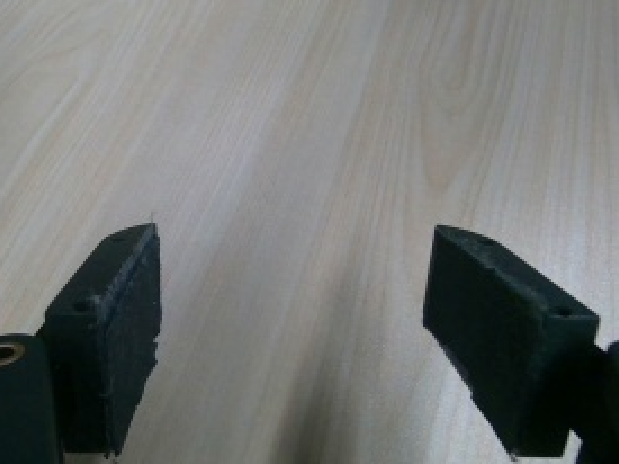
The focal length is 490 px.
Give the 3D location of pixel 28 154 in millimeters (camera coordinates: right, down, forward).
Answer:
(-113, -31, 184)

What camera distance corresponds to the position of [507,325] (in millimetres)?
83

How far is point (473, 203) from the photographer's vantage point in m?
0.180

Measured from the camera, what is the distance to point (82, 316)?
0.215ft

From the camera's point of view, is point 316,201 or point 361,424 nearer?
point 361,424

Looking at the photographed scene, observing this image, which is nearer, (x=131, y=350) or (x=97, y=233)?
(x=131, y=350)

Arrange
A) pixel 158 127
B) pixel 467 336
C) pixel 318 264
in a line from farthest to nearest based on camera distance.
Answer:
pixel 158 127 → pixel 318 264 → pixel 467 336

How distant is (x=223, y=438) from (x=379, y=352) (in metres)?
0.052

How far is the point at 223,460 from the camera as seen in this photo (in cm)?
13.3

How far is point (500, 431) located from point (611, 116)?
0.165 meters

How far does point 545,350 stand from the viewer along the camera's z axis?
0.249ft

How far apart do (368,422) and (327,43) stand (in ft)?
0.523

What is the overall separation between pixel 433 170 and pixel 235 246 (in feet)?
0.258

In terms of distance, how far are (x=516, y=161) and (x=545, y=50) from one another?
0.213ft

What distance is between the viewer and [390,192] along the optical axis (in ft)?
0.593

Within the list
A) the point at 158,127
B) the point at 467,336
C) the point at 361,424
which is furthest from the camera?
the point at 158,127

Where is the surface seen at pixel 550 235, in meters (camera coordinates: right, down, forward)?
(0.080, 0.001, 0.175)

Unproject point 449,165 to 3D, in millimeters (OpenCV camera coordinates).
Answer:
(51, -25, 188)

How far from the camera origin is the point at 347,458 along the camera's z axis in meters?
0.135

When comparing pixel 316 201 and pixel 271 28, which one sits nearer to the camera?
pixel 316 201

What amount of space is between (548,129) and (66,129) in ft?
0.628

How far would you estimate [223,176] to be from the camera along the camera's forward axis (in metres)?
0.182

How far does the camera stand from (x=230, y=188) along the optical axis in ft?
0.587
